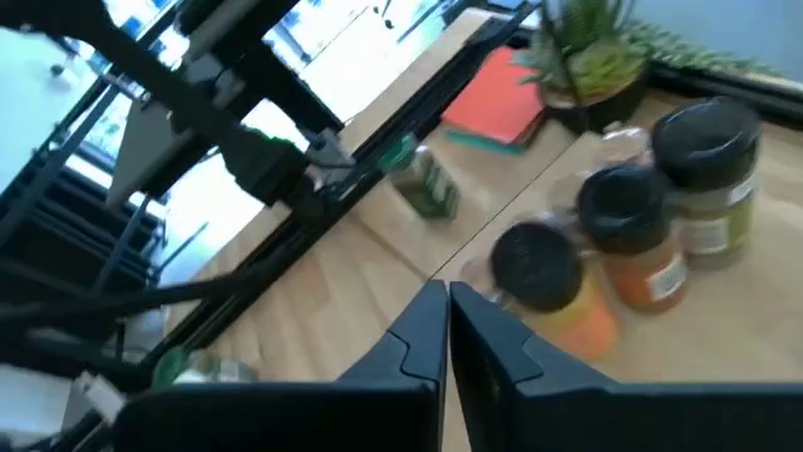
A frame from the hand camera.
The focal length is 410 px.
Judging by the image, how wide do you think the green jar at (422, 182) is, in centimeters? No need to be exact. approximately 5 centimeters
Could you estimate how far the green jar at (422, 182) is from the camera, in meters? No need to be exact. approximately 0.42 meters
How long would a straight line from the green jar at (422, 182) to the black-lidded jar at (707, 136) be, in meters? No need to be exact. approximately 0.26 meters
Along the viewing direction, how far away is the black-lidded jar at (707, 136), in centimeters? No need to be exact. approximately 19 centimeters
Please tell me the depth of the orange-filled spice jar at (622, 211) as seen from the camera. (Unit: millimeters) approximately 197 millimeters
